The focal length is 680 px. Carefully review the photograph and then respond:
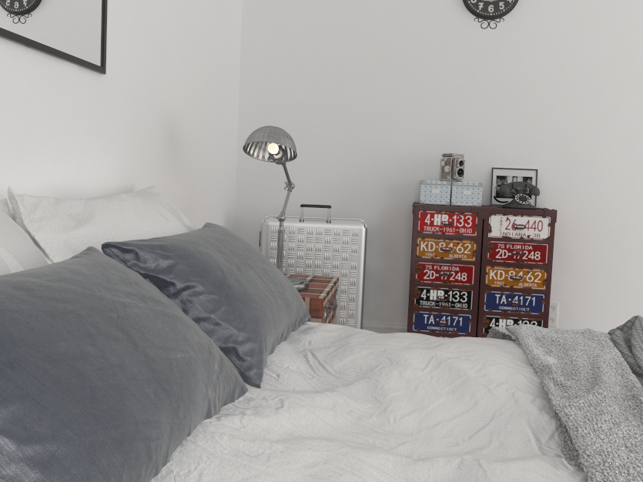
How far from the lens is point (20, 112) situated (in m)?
1.79

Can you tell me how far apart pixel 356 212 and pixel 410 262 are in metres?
0.43

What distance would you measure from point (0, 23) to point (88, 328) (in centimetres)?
103

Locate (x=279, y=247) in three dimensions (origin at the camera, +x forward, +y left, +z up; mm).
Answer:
(3055, 190, -29)

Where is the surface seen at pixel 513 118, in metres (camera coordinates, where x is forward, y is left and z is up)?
(3.91, -1.10, 0.70)

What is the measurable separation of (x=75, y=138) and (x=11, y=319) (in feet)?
4.29

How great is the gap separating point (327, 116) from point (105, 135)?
1935 millimetres

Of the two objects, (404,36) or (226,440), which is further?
(404,36)

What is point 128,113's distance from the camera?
249 centimetres

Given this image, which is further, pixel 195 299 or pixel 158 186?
pixel 158 186

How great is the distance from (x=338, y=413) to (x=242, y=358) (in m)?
0.27

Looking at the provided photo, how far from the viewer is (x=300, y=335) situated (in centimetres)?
212

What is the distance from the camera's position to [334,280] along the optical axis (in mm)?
3336

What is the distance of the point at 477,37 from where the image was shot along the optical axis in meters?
3.90

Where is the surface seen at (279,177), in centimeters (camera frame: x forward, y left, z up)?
(410, 26, 38)

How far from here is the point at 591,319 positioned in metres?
3.95

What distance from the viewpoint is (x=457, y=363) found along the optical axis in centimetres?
182

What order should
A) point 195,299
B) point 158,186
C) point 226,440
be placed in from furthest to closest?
point 158,186 > point 195,299 > point 226,440

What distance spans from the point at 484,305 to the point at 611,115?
4.23 ft

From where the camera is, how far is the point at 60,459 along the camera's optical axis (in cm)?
79

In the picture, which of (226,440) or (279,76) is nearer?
(226,440)

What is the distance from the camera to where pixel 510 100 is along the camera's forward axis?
12.8ft

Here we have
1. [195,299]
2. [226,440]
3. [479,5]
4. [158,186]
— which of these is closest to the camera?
[226,440]
